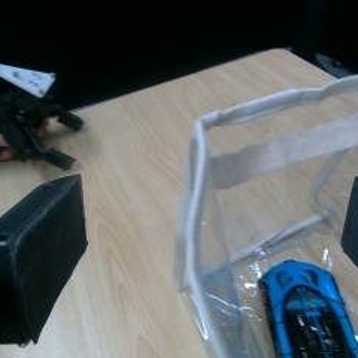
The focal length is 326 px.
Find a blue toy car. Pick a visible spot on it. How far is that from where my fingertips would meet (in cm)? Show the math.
Where the fingertips would meet: at (206, 197), depth ~ 11.2 cm
Blue toy car: at (304, 309), depth ~ 27.9 cm
Ahead = object depth - fingertip depth = 27.9 - 11.2 = 16.7 cm
Right of the fingertips ~ 9.8 cm
Down from the fingertips ~ 10.7 cm
Total distance = sqrt(ahead**2 + right**2 + down**2) = sqrt(16.7**2 + 9.8**2 + 10.7**2) = 22.1 cm
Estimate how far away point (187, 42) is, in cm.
81.5
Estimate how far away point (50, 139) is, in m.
0.540
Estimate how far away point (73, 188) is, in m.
0.089
